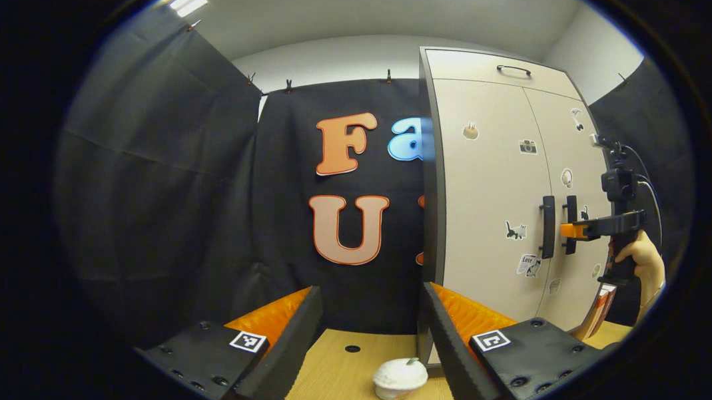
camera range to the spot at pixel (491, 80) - 16in
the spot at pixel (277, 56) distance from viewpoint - 72in
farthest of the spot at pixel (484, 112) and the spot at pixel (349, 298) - The spot at pixel (349, 298)
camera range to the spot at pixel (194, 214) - 22in
